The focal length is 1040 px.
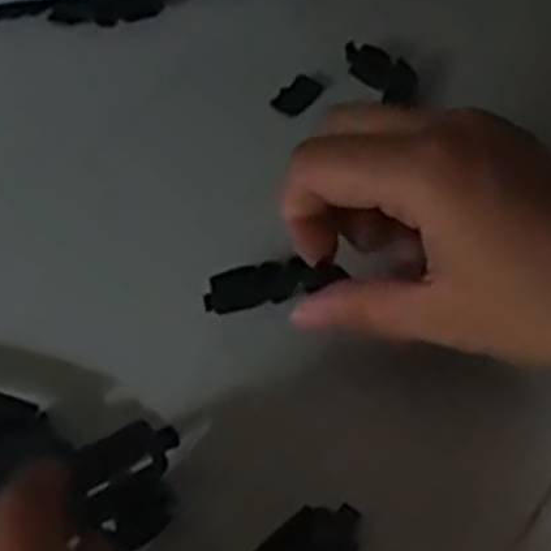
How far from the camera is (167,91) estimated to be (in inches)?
17.62

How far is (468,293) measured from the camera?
0.294 meters

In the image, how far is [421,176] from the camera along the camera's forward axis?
0.955 ft

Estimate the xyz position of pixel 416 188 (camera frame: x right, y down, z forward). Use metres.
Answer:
(0.040, -0.025, 0.292)

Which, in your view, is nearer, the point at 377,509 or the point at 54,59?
the point at 377,509

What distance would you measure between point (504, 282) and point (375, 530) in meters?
0.087

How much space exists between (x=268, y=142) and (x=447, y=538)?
18.5cm

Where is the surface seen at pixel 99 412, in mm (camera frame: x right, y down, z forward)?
(-58, 45, 348)

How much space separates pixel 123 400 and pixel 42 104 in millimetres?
161

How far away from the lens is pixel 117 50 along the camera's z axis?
46.4cm

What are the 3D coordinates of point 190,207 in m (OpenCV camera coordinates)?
(-0.033, -0.027, 0.418)

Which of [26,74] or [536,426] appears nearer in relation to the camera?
[536,426]

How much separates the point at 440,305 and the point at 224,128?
0.169m

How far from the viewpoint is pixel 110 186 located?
43.5 centimetres

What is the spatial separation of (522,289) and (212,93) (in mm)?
197

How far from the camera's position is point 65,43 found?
467 millimetres

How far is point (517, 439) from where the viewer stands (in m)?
0.326

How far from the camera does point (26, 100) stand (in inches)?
17.90

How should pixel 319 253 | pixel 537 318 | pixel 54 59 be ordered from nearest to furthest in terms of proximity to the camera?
pixel 537 318 → pixel 319 253 → pixel 54 59

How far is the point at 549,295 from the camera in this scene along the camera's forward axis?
28.7 cm

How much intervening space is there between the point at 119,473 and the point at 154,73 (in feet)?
0.636

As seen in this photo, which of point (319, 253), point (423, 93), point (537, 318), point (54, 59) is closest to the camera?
point (537, 318)

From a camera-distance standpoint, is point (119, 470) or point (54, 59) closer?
point (119, 470)
